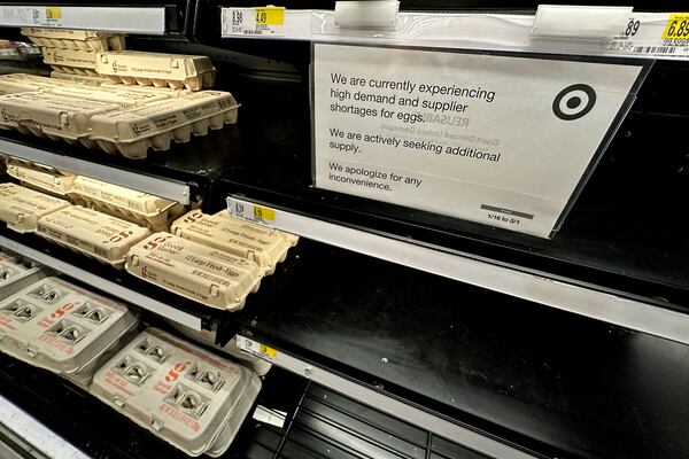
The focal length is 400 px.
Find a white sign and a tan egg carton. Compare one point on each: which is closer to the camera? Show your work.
White sign: at (464, 129), depth ≈ 38.8 cm
Tan egg carton: at (162, 123), depth ≈ 63.0 cm
Compare the depths: 38.8 < 63.0
Closer: white sign
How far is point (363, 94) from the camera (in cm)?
41.1
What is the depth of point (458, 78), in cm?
37.2
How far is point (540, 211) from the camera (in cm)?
39.8
